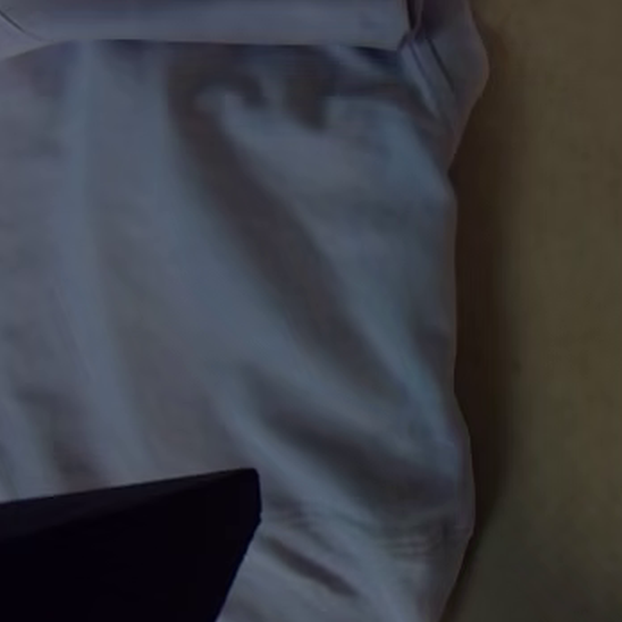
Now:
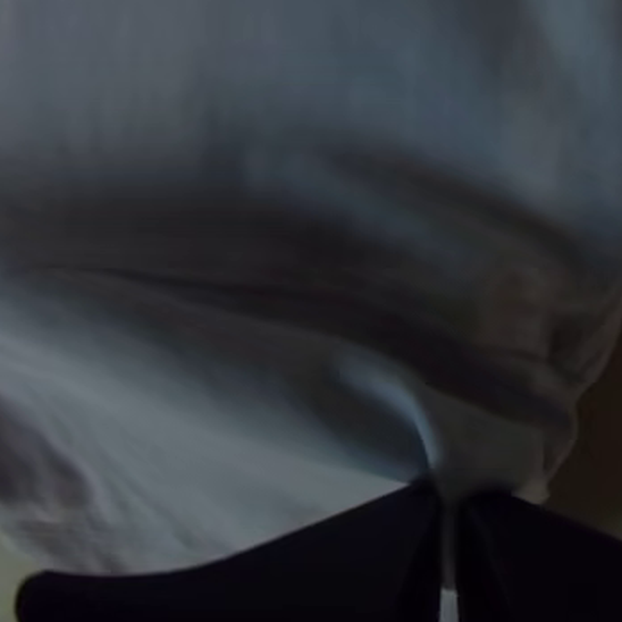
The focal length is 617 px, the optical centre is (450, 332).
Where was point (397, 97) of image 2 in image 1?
[307, 418]
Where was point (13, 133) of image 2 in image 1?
[84, 457]
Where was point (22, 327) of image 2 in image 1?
hidden
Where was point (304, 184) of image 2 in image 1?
[271, 472]
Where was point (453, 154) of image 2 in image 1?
[344, 443]
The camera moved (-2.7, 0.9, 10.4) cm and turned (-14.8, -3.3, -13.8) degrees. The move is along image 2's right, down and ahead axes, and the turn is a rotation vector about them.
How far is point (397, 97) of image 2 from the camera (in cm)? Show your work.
In image 1: (307, 418)
Lens distortion: too large to triangulate
Estimated depth: about 11.2 cm
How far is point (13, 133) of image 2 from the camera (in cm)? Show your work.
In image 1: (84, 457)
Lens distortion: too large to triangulate
Estimated depth: about 11.9 cm
